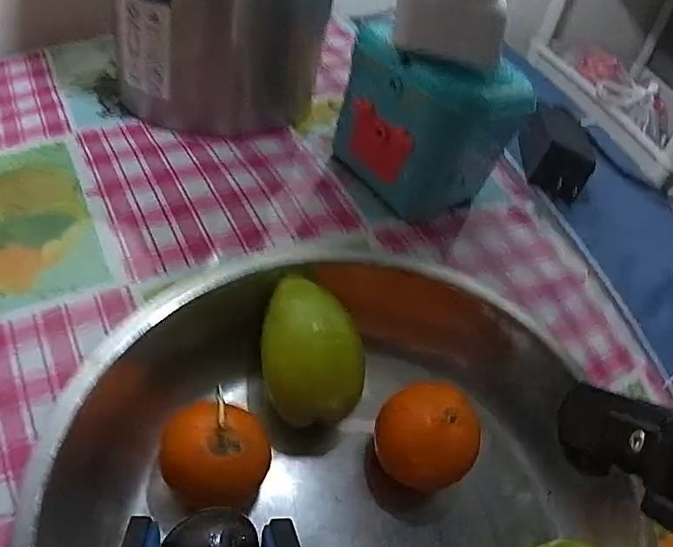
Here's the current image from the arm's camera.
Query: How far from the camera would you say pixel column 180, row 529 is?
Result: 0.107 metres from the camera.
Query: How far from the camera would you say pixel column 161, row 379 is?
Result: 0.176 metres from the camera.
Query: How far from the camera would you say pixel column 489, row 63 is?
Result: 0.224 metres from the camera.
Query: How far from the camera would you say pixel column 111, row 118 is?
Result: 0.295 metres from the camera.
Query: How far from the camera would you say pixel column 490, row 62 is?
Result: 0.224 metres from the camera.
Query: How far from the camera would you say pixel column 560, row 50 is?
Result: 0.579 metres from the camera.
